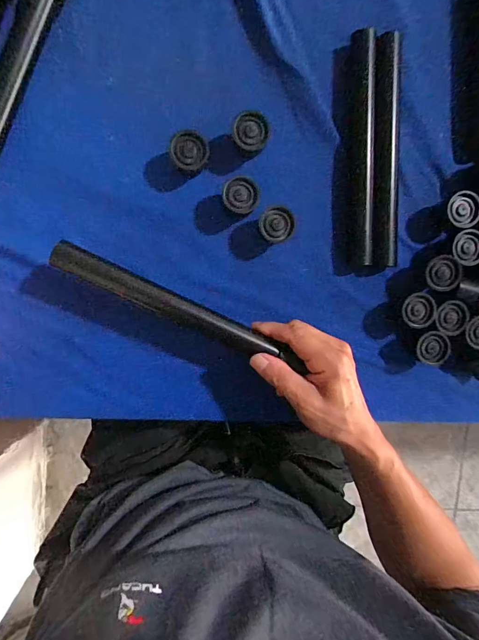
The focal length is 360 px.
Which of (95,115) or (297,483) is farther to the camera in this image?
(297,483)

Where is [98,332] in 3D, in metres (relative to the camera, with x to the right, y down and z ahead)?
(-0.148, 0.012, 0.385)

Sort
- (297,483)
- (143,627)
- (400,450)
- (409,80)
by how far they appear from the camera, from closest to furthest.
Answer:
(143,627)
(409,80)
(297,483)
(400,450)

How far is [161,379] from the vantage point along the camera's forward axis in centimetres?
39.4

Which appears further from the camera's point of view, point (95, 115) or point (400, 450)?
point (400, 450)

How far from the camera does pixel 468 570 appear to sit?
36.3cm

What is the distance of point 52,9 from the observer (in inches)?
13.00

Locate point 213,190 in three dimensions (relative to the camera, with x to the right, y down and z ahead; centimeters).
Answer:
(-2.5, -12.9, 36.1)

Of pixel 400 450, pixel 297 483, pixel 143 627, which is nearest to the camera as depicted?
pixel 143 627

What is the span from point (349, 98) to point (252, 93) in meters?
0.10

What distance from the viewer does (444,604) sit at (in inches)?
13.19

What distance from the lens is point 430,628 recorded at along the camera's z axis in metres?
0.27

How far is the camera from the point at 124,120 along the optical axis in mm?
354

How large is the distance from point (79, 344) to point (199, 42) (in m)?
0.32

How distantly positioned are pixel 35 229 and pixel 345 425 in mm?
349

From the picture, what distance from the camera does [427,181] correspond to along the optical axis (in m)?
0.37

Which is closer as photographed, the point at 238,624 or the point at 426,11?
the point at 238,624

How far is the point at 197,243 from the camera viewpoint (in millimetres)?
373

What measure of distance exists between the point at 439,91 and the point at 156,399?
16.53 inches

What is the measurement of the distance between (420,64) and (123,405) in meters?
0.45

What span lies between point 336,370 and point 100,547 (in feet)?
0.94

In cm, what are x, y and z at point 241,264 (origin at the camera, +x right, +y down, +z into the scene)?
(0.2, -5.8, 37.5)

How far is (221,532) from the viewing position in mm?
348
